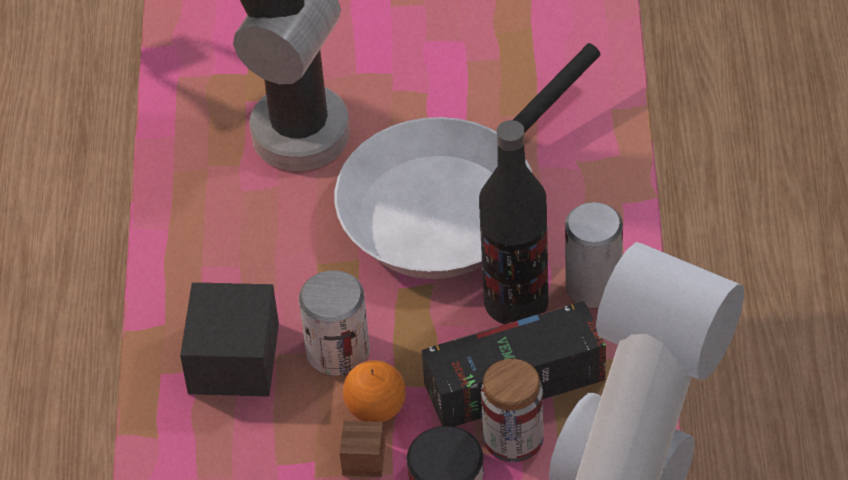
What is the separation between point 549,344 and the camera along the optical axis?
301.0 cm

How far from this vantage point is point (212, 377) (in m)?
3.044

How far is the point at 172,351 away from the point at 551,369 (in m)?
0.449

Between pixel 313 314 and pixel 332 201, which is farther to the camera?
pixel 332 201

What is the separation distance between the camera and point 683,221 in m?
4.126

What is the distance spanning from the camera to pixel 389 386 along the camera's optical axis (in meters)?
2.993

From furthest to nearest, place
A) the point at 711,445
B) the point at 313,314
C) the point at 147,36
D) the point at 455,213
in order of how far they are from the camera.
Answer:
1. the point at 711,445
2. the point at 147,36
3. the point at 455,213
4. the point at 313,314

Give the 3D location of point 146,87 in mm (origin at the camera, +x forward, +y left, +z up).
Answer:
(3379, 350, 193)

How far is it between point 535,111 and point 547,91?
0.100 ft

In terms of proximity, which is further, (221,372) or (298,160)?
(298,160)

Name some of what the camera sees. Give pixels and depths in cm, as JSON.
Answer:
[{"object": "pan", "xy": [431, 186], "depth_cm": 324.8}]

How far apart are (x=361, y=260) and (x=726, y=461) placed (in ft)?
2.889

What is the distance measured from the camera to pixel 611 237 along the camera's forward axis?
119.44 inches

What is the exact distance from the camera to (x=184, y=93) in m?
3.370

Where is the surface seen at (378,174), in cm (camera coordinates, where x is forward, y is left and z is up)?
(326.0, 5.5, 8.0)

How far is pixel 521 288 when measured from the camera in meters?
3.058

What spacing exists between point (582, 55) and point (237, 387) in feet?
2.001

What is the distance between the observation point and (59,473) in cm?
388.4
